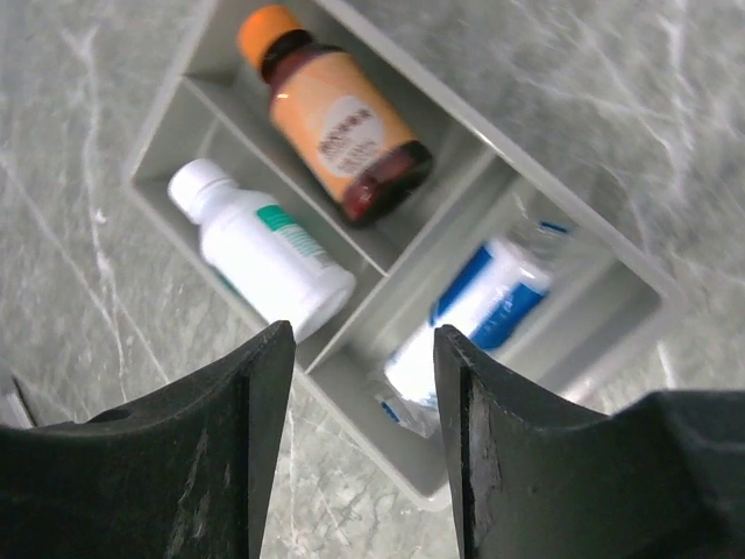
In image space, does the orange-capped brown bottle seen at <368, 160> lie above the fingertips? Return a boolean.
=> True.
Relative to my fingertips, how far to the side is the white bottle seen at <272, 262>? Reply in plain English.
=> 5 cm to the left.
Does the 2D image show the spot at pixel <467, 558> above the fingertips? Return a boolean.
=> False.
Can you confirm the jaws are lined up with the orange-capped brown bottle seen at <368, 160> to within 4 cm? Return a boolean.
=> true
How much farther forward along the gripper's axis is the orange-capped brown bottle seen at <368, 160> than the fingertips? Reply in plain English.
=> Close to 6 cm.
